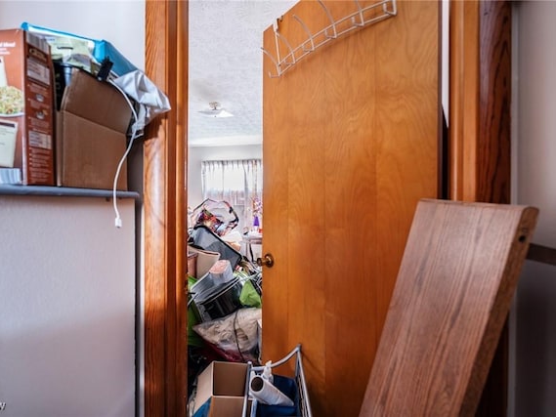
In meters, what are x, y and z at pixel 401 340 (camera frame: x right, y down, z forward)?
(0.28, 0.30, 0.64)

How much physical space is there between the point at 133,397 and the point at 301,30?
57.3 inches

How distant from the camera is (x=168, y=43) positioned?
0.84 m

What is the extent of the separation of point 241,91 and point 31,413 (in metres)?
3.01

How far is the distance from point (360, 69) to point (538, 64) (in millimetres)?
427

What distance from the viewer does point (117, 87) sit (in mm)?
691

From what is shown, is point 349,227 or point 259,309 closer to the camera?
point 349,227

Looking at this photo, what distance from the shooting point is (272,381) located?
1.01 meters

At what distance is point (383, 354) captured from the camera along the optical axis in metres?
0.68

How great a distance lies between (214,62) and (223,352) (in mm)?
2264

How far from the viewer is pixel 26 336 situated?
1.74ft

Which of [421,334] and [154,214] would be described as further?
[154,214]

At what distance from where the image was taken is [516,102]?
2.20 ft

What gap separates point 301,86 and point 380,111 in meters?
0.39

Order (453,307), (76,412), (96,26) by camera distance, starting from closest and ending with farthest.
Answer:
(453,307) < (76,412) < (96,26)

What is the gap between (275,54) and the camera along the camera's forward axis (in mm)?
1258

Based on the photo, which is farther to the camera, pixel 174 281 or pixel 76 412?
pixel 174 281

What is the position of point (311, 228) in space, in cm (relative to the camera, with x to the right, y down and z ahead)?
(13, 8, 107)

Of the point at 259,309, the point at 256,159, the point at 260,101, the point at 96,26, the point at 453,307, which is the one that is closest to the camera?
the point at 453,307

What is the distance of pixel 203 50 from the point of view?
207cm

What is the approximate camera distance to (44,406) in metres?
0.57

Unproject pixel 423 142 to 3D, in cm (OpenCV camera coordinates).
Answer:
(39, -18, 76)

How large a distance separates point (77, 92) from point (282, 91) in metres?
0.81
